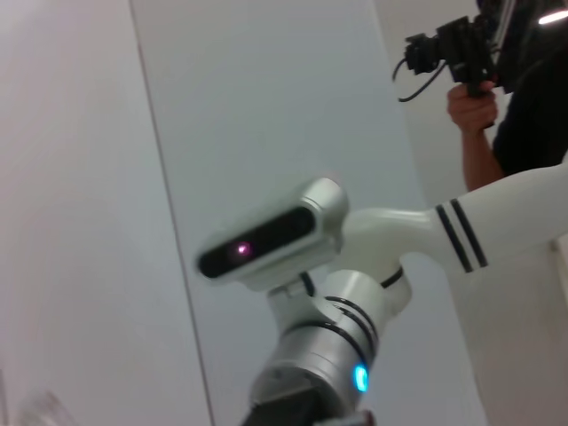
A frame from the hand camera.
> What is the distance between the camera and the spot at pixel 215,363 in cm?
82.3 cm
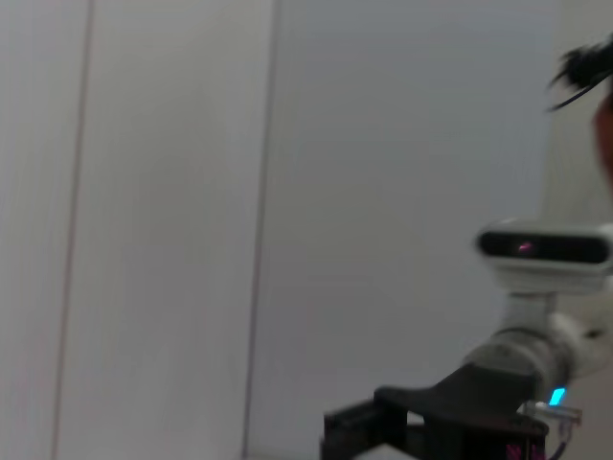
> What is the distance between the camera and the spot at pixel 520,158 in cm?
75.9 cm
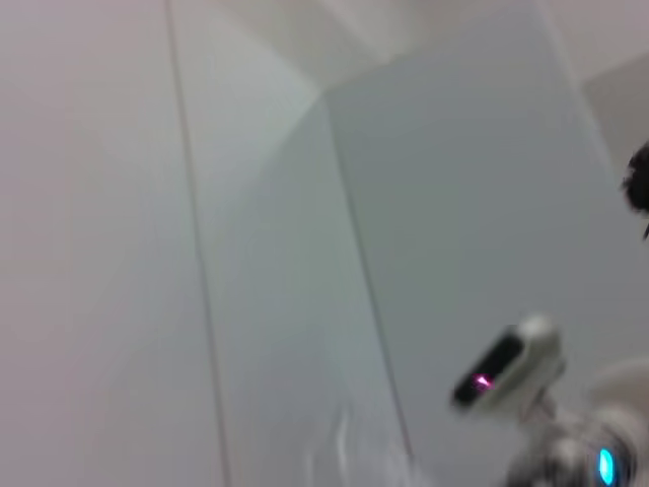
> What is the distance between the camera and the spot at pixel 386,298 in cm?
93.5 cm
